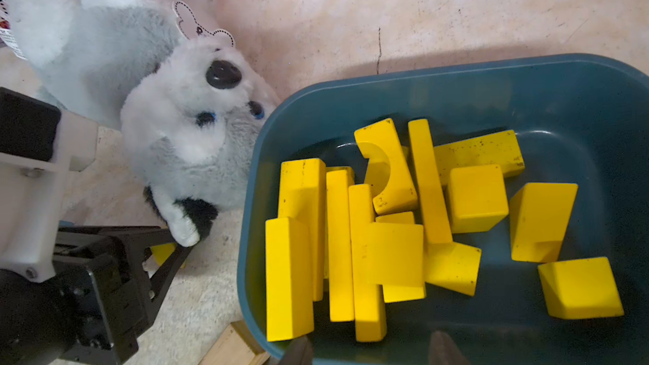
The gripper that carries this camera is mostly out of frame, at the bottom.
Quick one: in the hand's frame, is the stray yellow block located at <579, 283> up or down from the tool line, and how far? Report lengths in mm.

33 down

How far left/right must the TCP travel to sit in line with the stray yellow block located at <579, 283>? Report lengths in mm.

122 to the right

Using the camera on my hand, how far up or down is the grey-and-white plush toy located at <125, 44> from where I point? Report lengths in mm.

83 up

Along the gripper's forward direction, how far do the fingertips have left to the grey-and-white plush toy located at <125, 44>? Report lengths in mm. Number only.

162

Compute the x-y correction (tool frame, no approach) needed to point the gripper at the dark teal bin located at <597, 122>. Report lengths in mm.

152 to the right; 39 up

